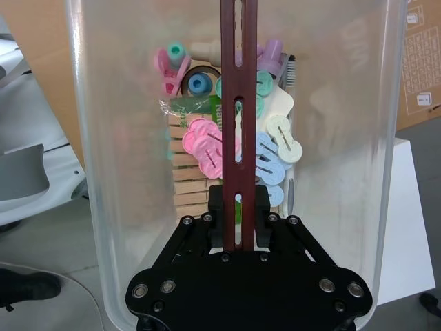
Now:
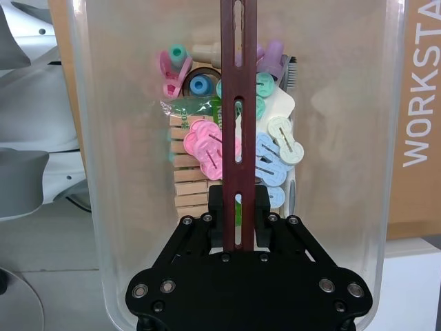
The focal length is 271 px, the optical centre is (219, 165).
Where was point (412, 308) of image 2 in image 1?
[393, 200]
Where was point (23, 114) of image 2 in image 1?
[17, 122]
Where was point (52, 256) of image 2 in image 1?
[90, 253]
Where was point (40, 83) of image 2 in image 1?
[22, 91]
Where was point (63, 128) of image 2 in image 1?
[53, 126]
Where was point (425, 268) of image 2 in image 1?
[394, 159]
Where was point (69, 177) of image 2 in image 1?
[76, 172]
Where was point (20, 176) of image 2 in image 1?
[20, 164]
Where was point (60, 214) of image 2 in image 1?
[86, 214]
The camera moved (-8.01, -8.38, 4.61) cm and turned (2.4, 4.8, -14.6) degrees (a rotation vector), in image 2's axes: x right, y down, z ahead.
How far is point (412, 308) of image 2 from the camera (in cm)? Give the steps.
Same point in image 1: (393, 200)
Lens distortion: small
Corrected for the turn = (393, 200) rotated by (-2.4, -4.8, 14.6) degrees = (349, 248)
Disparity in x = 349 - 412 = -63 px
Pixels from centre = 349 - 219 = 130 px
Depth = (focal length * move right - pixels from centre * move ahead) / disparity = (271 * (-8.01) - 130 * 4.61) / (-63) = (-2170.71 - 599.3) / (-63) = -2770.01 / (-63) = 44.0 cm
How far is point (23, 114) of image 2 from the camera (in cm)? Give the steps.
Same point in image 1: (17, 122)
Lens distortion: small
Corrected for the turn = (17, 122) rotated by (-2.4, -4.8, 14.6) degrees = (-1, 76)
Disparity in y = 76 - 114 = -38 px
Pixels from centre = 76 - 165 = -89 px
Depth = (focal length * move down - pixels from centre * move ahead) / disparity = (271 * (-8.38) - (-89) * 4.61) / (-38) = (-2270.98 - (-410.29)) / (-38) = -1860.69 / (-38) = 49.0 cm
